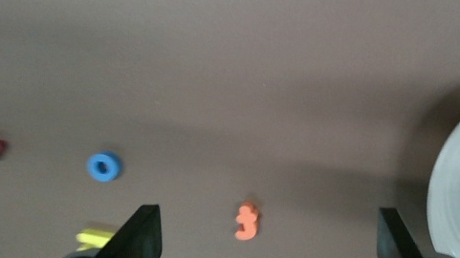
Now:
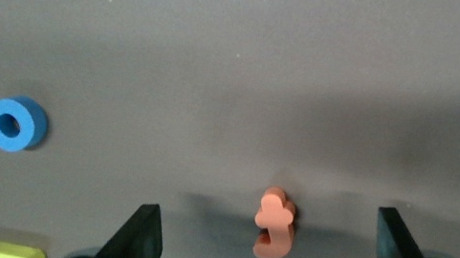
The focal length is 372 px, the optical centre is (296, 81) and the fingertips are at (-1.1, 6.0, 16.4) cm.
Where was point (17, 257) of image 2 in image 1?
[103, 238]
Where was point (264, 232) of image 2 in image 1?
[241, 225]
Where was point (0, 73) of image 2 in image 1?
[93, 138]
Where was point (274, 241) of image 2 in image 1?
[247, 230]
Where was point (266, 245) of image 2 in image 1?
[242, 232]
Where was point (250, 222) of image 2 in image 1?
[234, 219]
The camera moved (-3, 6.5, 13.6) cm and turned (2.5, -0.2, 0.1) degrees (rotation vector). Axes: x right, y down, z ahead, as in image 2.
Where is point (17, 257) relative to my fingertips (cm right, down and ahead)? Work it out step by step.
Same point in image 1: (103, 238)
Lens distortion: small
Without the rotation = (103, 238) rotated by (-2.5, 0.2, -0.1) degrees = (101, 258)
Disparity in x = 101 - 17 = 84 px
Pixels from centre = 101 - 296 = -195 px
Depth = (focal length · move right - pixels from centre · move ahead) / disparity = (372 · (-3) - (-195) · 13.6) / 84 = (-1116 - (-2652)) / 84 = 1536 / 84 = 18.3 cm
Right of the camera ≈ -13.9 cm
Down from the camera ≈ 8.7 cm
From the fingertips = (right, down, depth) - fingertips = (-13.9, 8.7, 18.3) - (-1.1, 6.0, 16.4) = (-12.8, 2.7, 1.9) cm
Between the fingers? no
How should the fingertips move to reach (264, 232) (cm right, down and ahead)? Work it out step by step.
Same point in image 1: (241, 225)
Lens distortion: small
Without the rotation = (241, 225) rotated by (-2.5, 0.2, -0.1) degrees = (242, 244)
Disparity in x = 242 - 264 = -22 px
Pixels from centre = 242 - 296 = -54 px
Depth = (focal length · move right - pixels from centre · move ahead) / disparity = (372 · (-3) - (-54) · 13.6) / (-22) = (-1116 - (-734.4)) / (-22) = -381.6 / (-22) = 17.3 cm
Right of the camera = (x - centre x) · depth / focal length = (264 - 296) · 17.3 / 372 = -1.5 cm
Down from the camera = (y - centre y) · depth / focal length = (232 - 81) · 17.3 / 372 = 7.0 cm
From the fingertips = (right, down, depth) - fingertips = (-1.5, 7.0, 17.3) - (-1.1, 6.0, 16.4) = (-0.4, 1.0, 0.9) cm
Between the fingers? maybe
